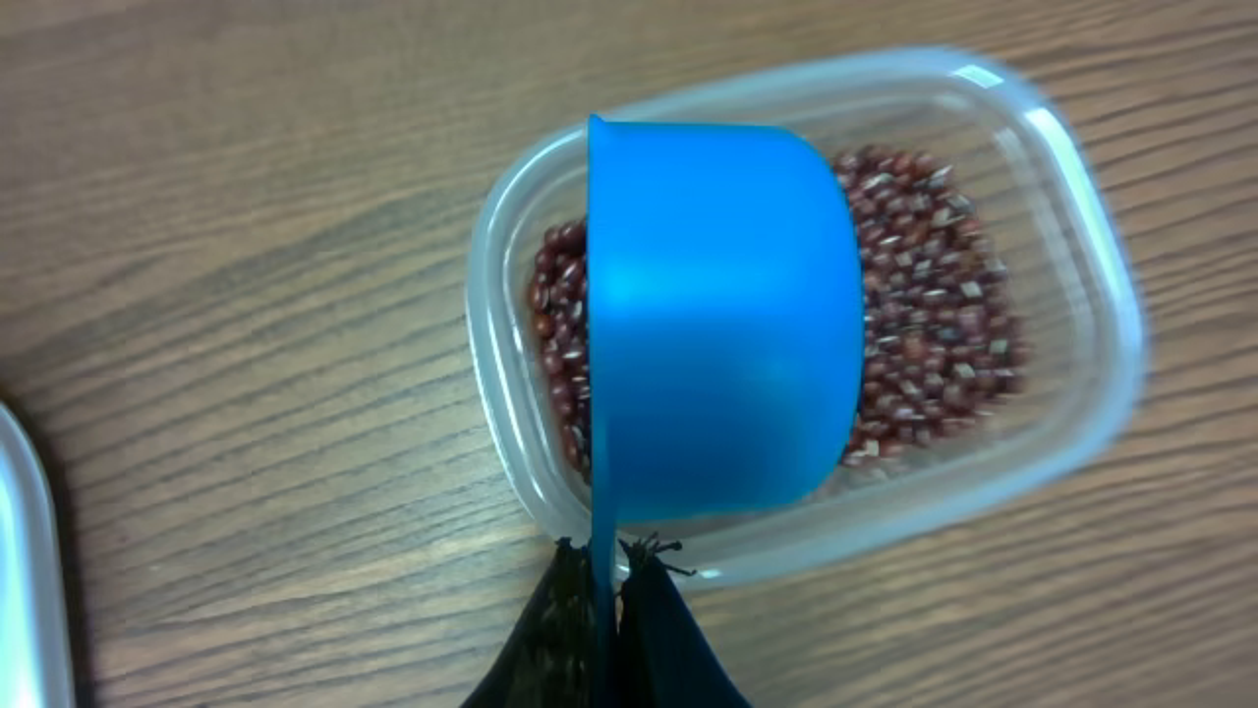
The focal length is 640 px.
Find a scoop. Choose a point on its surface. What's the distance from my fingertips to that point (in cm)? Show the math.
Where the fingertips would meet: at (622, 585), depth ≈ 9.5 cm
Scoop: at (726, 317), depth ≈ 10.0 cm
Ahead = object depth − fingertip depth = 10.0 − 9.5 = 0.5 cm
Right of the fingertips ≈ 1.6 cm
Down from the fingertips ≈ -4.0 cm
Straight-line distance = √(ahead² + right² + down²) = √(0.5² + 1.6² + (-4.0)²) = 4.3 cm
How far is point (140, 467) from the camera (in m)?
0.207
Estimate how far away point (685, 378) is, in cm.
10.1
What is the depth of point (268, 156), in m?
0.226
